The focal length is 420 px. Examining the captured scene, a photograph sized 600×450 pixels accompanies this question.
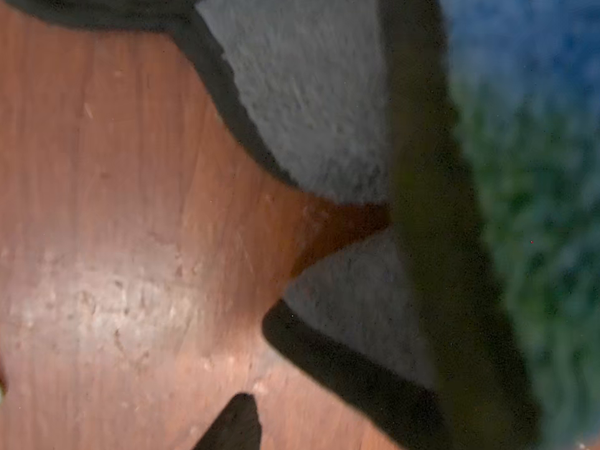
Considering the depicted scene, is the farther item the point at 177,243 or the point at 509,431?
the point at 177,243

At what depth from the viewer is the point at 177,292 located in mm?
124

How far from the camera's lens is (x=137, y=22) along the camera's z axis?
100 mm

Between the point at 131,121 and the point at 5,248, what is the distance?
42 millimetres

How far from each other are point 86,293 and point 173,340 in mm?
25

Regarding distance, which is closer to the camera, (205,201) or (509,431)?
(509,431)

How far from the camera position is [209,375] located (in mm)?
131

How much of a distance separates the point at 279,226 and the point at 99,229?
0.146 feet

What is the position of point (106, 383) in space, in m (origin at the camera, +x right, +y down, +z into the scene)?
(-0.050, 0.039, 0.130)

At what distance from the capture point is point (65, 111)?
0.110 meters

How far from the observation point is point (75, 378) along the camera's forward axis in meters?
0.130

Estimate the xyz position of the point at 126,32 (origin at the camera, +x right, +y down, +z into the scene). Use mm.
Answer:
(-40, -43, 104)

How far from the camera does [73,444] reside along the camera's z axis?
135 millimetres

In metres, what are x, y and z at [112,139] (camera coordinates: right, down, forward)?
(-0.044, -0.020, 0.112)

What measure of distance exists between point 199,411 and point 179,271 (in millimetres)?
41

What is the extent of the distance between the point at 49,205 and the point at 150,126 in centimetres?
3.0

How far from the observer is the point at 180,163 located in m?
0.114

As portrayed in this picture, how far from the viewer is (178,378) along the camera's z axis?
0.131 m

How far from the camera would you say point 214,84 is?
0.102m
